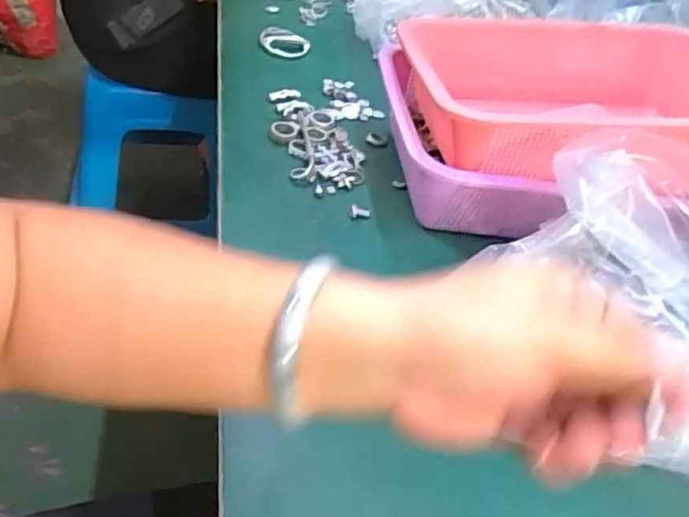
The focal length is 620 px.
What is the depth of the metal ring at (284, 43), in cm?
75.1
